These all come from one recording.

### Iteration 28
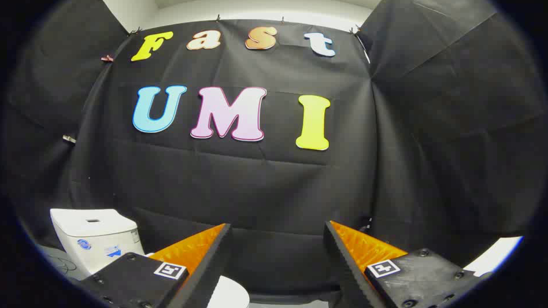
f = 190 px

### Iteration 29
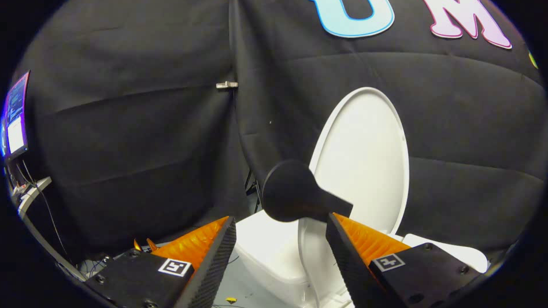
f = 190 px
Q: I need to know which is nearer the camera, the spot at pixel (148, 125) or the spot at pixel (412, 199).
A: spot at pixel (412, 199)
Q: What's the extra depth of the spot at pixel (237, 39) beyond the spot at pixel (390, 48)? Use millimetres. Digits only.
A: 462
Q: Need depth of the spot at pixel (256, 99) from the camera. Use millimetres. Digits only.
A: 1094
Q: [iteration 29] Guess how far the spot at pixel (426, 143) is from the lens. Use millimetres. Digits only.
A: 513
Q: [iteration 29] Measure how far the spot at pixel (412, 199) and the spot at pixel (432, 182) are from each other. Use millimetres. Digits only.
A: 124
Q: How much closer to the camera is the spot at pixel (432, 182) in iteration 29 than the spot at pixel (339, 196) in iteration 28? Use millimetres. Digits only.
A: 302
